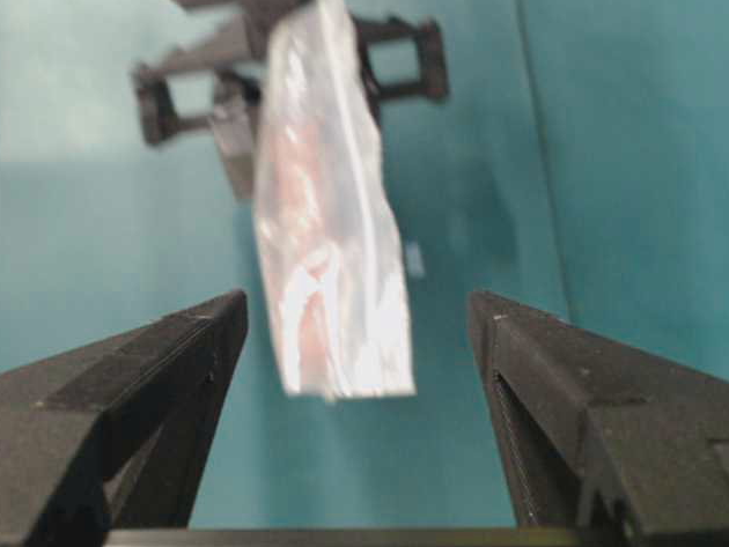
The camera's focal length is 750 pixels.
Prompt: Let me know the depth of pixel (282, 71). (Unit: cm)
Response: Around 29.5 cm

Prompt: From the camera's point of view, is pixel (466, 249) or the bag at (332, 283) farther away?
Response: Pixel (466, 249)

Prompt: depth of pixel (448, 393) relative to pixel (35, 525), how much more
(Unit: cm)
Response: Around 34.7 cm

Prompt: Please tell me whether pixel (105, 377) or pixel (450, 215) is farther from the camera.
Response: Pixel (450, 215)

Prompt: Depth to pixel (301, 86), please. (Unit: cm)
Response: Around 29.1 cm

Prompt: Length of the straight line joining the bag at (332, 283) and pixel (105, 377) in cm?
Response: Around 17.3 cm

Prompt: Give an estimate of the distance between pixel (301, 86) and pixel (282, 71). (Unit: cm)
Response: Around 1.1 cm

